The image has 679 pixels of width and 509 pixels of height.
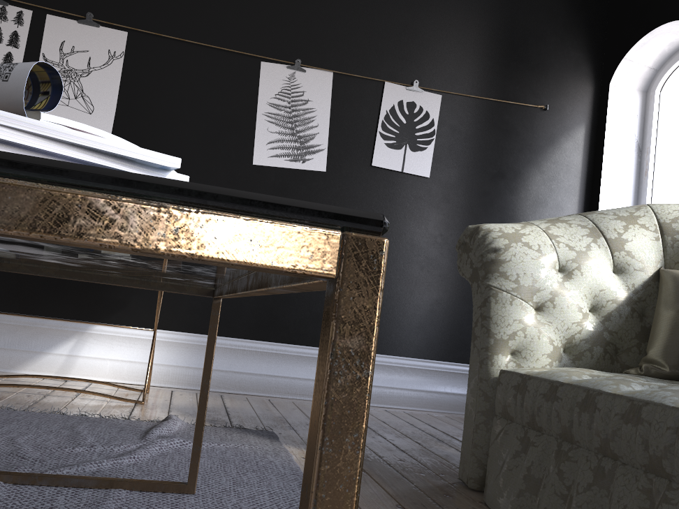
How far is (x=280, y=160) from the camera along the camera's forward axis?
3.89m

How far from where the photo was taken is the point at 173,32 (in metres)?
3.79

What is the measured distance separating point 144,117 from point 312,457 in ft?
12.2

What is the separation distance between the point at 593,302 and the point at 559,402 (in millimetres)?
655

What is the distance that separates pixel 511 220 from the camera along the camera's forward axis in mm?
4249

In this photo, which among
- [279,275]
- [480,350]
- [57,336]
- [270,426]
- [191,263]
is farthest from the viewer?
[57,336]

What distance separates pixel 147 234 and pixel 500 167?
4197 millimetres

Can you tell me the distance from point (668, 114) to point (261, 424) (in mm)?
3458

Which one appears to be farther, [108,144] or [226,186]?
[226,186]

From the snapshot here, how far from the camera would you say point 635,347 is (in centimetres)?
219

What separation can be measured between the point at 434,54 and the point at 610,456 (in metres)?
3.29

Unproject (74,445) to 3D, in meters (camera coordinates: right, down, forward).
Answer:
(-0.86, 0.62, 1.98)

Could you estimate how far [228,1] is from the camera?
389cm

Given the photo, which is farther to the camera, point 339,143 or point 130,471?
point 339,143

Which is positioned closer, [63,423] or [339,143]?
[63,423]

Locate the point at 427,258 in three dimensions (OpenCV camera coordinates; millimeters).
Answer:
(576, 28, 4080)

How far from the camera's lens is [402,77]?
163 inches

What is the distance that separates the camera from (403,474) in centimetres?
217

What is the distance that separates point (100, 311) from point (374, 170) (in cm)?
190

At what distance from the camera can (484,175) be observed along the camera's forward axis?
4.23m

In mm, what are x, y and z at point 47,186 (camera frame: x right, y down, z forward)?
(-126, -29, 266)

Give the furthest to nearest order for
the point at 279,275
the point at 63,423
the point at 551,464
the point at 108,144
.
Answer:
the point at 63,423
the point at 551,464
the point at 108,144
the point at 279,275

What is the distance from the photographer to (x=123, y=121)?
12.1ft
